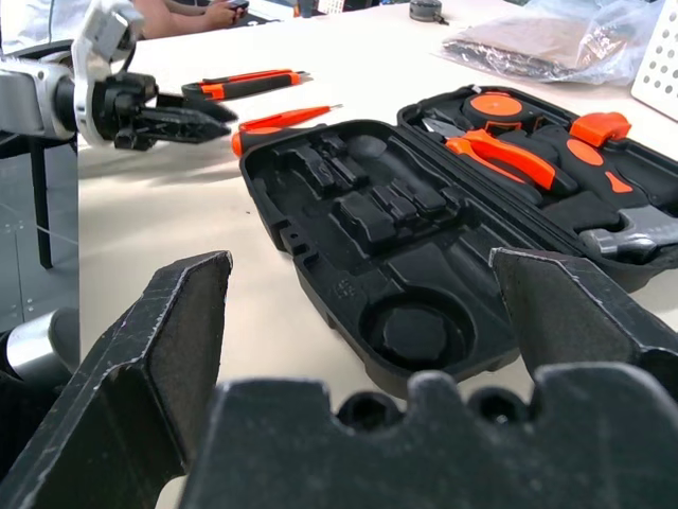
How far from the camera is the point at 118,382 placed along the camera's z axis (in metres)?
0.057

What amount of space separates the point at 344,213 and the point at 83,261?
194mm

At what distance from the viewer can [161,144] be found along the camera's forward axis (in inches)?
16.91

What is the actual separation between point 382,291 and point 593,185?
170 mm

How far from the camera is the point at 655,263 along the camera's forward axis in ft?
0.807

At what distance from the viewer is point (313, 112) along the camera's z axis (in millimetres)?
440

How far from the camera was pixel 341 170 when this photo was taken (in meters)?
0.335

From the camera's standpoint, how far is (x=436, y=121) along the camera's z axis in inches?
14.85

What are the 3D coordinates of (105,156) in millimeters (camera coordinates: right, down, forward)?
(-231, -97, 410)

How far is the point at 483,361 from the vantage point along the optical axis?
20.7cm

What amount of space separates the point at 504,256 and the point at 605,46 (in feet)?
1.619

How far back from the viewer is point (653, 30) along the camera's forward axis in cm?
43.3

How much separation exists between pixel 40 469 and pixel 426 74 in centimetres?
57.5

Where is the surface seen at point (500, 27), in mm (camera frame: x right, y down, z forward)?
(221, -305, 554)

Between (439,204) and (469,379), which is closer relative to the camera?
(469,379)

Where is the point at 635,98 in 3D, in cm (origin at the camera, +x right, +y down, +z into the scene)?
(32.3, -16.8, 44.5)

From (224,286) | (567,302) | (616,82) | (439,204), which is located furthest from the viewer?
(616,82)

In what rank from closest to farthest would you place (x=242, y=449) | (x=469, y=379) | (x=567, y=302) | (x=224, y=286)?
(x=242, y=449) < (x=567, y=302) < (x=224, y=286) < (x=469, y=379)

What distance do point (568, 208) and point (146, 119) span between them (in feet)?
1.097

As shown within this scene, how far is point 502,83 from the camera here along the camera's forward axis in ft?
1.667

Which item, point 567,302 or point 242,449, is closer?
point 242,449

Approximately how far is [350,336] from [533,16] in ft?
1.881

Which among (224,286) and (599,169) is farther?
(599,169)
